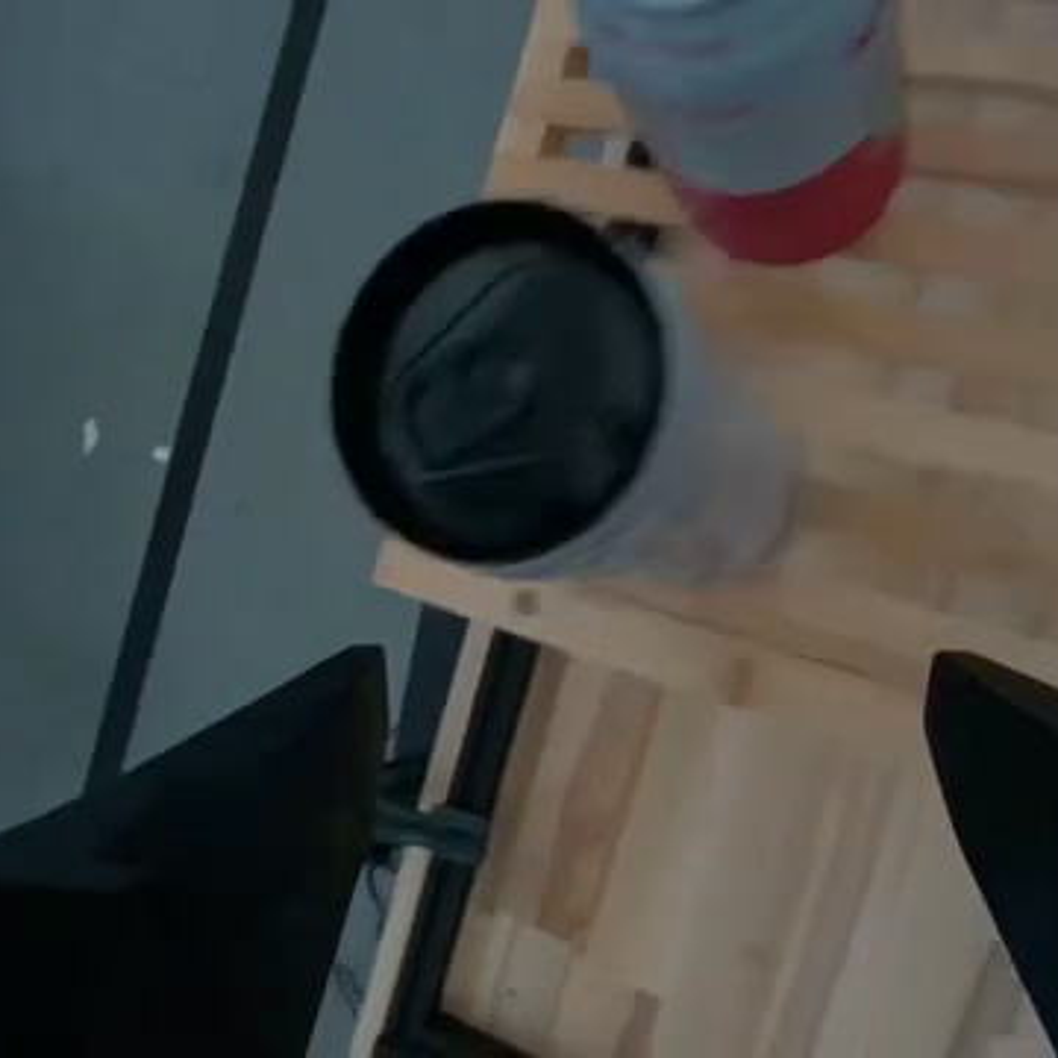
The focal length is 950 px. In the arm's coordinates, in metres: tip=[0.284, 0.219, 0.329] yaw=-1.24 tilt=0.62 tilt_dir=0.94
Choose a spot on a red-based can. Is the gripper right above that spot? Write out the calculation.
Red-based can: at (753, 83)
Spot straight below the gripper: (866, 688)
Gap right in the image ~ -0.002 m
Gap up in the image ~ 0.116 m
Image right, in the arm's axes = (cos(yaw), sin(yaw)) = (cos(-1.24), sin(-1.24)) = (0.325, -0.946)
Image up, in the arm's axes = (-sin(yaw), cos(yaw)) = (0.946, 0.325)
Move = gap right * image right + gap up * image up = -0.002 * (0.325, -0.946) + 0.116 * (0.946, 0.325) = (0.109, 0.040) m
Target = tip + move = (0.284, 0.219) + (0.109, 0.040) = (0.393, 0.259) m
Distance to move = sqrt(0.109**2 + 0.040**2) = 0.116 m
Lined up (within 0.02 m)? 0.116 >= 0.02, so no
